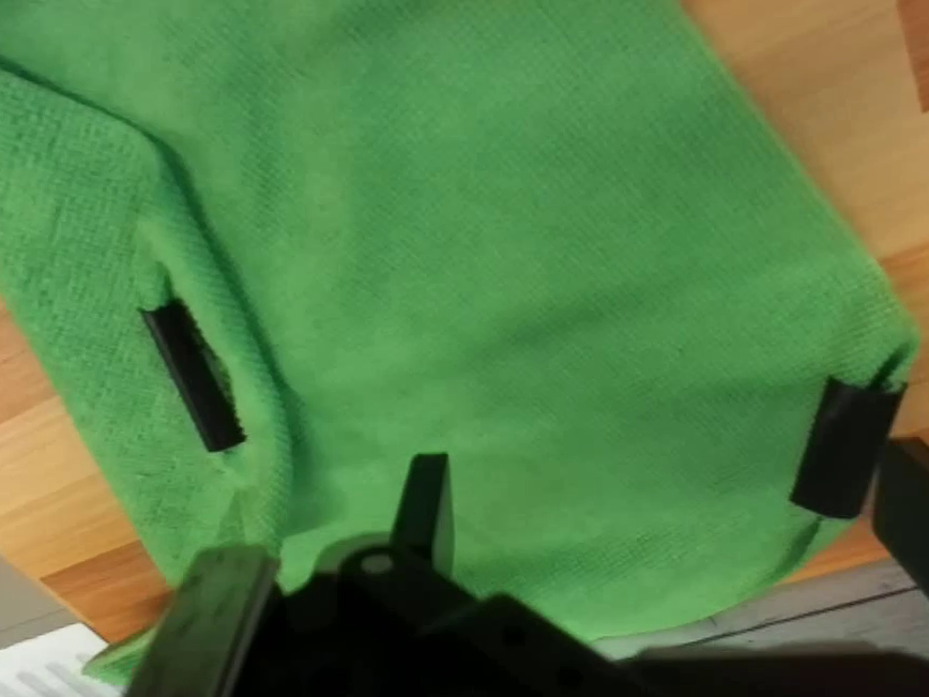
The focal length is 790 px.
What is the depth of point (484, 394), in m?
0.233
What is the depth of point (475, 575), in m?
0.269
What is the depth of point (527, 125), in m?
0.187
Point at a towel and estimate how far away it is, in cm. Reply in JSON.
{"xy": [497, 244], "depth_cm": 20.6}
